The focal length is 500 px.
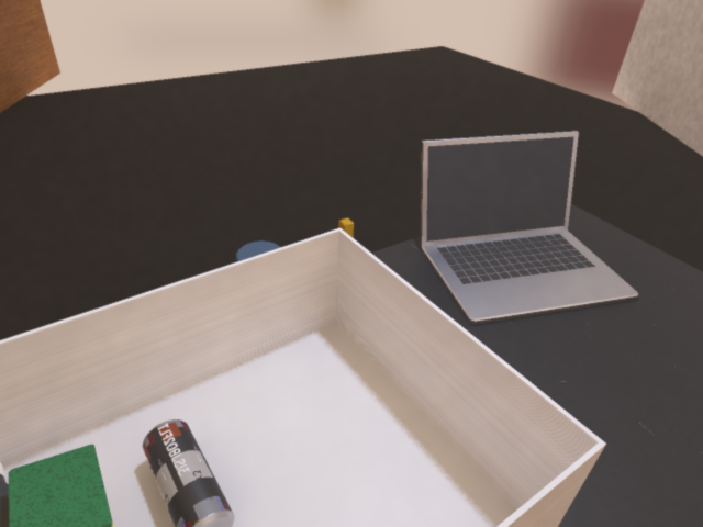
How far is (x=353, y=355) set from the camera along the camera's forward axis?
724mm

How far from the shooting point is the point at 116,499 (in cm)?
53.6

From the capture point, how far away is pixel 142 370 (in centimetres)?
60.5

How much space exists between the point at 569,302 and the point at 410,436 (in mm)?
388

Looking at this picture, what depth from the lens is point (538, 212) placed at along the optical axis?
0.99 metres

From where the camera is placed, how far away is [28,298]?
2.08 metres

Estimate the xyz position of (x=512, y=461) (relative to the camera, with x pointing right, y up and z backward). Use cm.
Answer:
(17.0, -20.9, -53.3)

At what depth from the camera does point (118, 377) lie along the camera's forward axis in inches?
23.17

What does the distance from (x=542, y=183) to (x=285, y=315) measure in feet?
1.90

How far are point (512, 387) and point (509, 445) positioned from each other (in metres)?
0.08

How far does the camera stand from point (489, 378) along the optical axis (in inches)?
20.54

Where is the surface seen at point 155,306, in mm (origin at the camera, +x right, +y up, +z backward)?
(-224, -50, -569)

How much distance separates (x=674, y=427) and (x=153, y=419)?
2.180 ft

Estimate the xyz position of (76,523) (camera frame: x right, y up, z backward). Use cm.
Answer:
(-22.0, -20.8, -39.8)

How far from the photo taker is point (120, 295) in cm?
212.0

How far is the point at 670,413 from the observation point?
2.213ft
